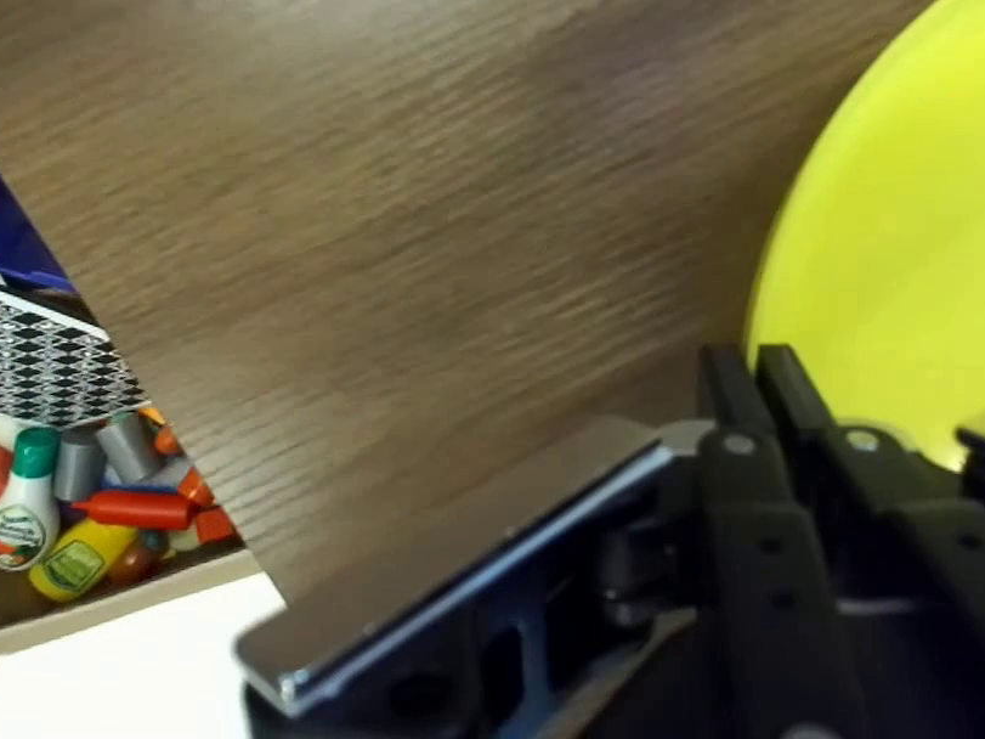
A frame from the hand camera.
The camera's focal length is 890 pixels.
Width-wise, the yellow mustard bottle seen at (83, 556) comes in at 56mm.
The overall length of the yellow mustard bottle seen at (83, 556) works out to 97mm.
